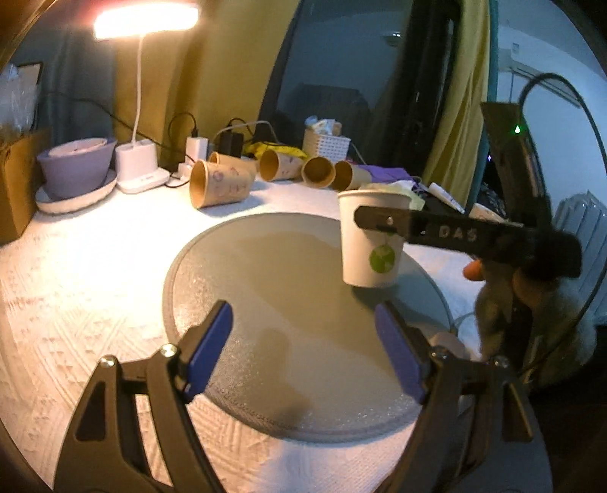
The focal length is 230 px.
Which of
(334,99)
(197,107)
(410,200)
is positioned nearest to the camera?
(410,200)

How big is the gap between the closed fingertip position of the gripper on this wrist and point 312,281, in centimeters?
10.4

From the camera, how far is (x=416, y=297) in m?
0.244

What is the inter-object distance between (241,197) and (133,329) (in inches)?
10.26

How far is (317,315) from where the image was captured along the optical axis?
19.7cm

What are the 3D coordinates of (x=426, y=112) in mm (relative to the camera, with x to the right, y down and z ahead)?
(645, -694, 937)

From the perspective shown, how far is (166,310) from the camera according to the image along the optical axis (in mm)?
162

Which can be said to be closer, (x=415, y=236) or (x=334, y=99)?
(x=415, y=236)

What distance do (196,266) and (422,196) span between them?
59.7 cm

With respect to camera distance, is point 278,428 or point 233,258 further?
point 233,258

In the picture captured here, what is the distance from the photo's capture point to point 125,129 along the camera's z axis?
0.309 metres

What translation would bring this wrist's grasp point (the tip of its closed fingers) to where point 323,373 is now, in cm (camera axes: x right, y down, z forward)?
(1.5, 5.8, 1.8)

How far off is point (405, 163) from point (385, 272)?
1100 millimetres

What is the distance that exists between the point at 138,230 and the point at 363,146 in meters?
1.032

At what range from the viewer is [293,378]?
5.58 inches

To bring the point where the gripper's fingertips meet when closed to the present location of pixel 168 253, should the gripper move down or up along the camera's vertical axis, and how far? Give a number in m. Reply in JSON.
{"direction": "up", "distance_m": 0.026}

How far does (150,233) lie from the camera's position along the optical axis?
240mm

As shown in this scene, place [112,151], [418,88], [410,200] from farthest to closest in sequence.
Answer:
1. [418,88]
2. [112,151]
3. [410,200]

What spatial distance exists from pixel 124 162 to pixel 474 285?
2.092ft

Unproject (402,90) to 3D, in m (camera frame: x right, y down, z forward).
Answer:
(0.535, -0.827, 0.956)

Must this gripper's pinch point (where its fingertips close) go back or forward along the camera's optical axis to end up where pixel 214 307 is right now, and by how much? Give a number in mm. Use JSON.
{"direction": "back", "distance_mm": 25}

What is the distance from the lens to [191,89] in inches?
14.11

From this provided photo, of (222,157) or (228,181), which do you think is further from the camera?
(222,157)

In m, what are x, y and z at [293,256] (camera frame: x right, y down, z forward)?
(-0.010, 0.012, 0.267)

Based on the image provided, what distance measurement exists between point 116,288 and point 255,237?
0.176 m

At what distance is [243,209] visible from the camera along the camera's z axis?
35.0cm

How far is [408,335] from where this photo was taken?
8.4 cm
